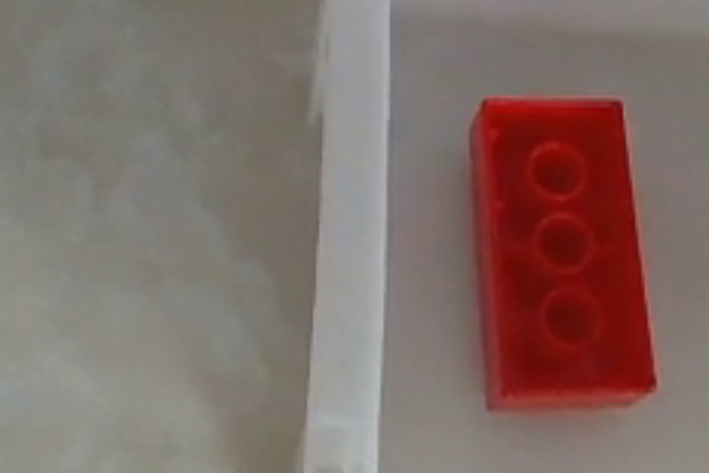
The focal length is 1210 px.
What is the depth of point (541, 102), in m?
0.263
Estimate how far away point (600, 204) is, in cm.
25.9
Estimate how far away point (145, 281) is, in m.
0.260
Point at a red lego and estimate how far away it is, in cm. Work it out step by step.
Pixel: (569, 333)
Edges: (551, 101), (572, 408)
Size in the image = sqrt((572 - 551)**2 + (408 - 101)**2) = 308 px
Actual size ~ 6.5 cm
Distance = focal length * actual size / size in the image = 1210 * 6.5 / 308 = 25.5 cm
